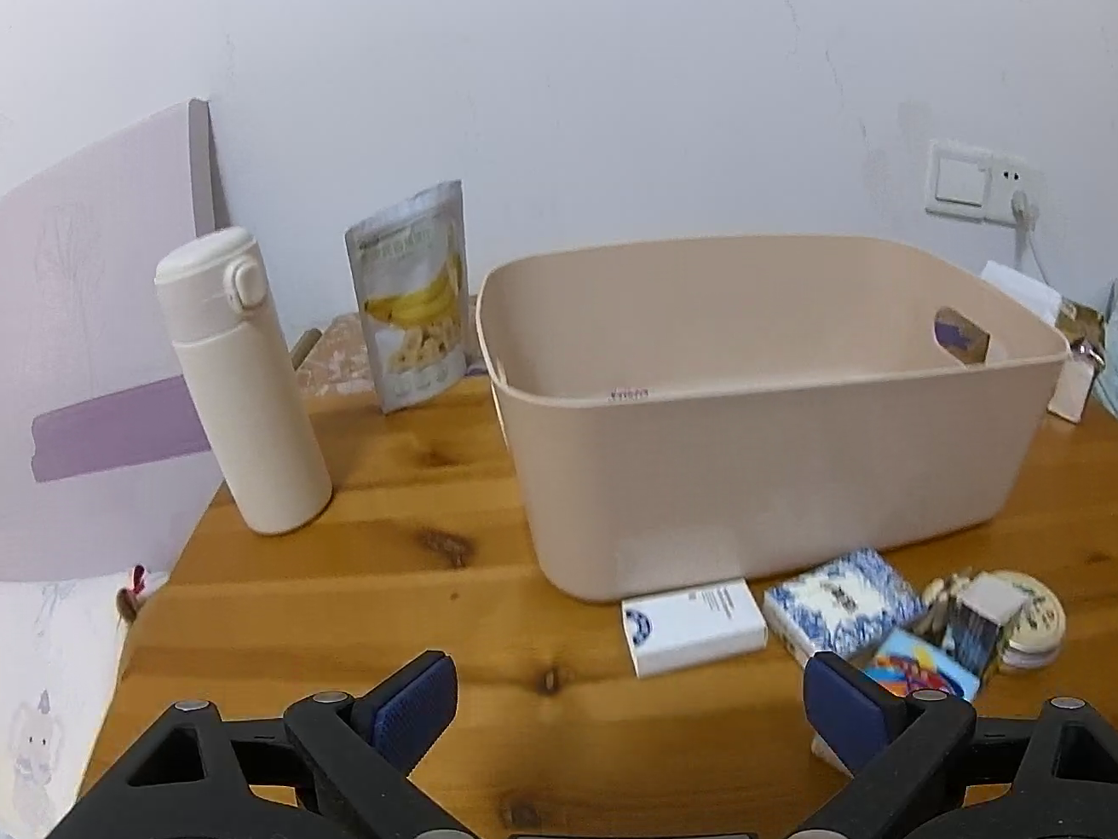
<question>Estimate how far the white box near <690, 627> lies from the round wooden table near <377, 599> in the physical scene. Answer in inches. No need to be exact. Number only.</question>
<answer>6</answer>
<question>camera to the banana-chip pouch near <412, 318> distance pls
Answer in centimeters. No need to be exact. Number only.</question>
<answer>43</answer>
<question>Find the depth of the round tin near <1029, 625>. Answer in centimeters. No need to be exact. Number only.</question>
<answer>25</answer>
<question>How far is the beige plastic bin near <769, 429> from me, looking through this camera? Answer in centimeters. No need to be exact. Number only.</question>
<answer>24</answer>
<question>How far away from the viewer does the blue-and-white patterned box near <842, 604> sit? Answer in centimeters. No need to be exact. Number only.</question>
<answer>27</answer>
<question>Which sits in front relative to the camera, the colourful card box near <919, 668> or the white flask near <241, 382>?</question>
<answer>colourful card box</answer>
